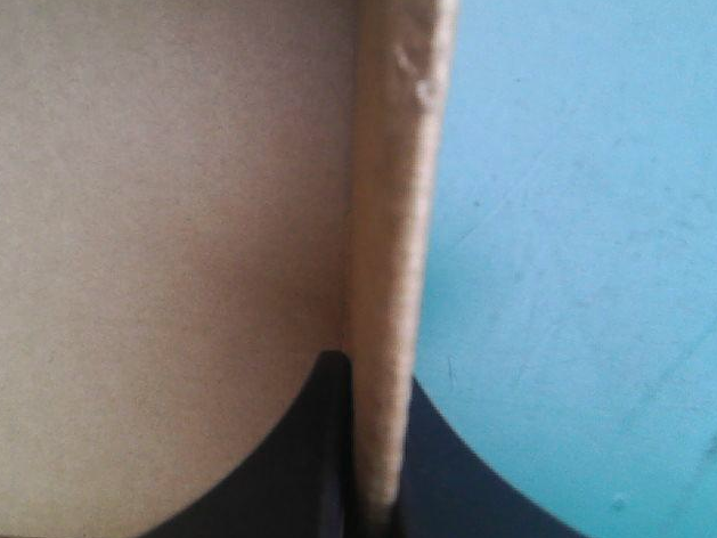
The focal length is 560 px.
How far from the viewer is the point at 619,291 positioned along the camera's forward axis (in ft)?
0.58

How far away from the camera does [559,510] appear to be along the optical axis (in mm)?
194

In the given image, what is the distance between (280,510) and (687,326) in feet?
0.53

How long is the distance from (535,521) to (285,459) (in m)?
0.03

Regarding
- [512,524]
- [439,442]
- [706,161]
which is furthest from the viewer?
[706,161]

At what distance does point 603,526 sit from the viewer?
0.643 ft

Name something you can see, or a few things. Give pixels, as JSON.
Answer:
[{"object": "box", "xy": [164, 225]}]

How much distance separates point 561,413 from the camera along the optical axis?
18.5 centimetres

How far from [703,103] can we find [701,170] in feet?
0.07

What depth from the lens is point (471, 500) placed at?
7.0cm

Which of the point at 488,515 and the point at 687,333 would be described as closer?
the point at 488,515

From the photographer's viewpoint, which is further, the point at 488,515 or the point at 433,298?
the point at 433,298

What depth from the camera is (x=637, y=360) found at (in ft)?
0.60

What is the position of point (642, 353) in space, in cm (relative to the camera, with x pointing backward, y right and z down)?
(-18.2, 9.0, 2.7)

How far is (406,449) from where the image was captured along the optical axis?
0.271ft

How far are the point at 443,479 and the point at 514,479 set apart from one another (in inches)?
5.06

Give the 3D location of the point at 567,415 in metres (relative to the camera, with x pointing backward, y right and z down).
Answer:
(-0.185, 0.067, 0.047)

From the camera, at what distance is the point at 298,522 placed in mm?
63
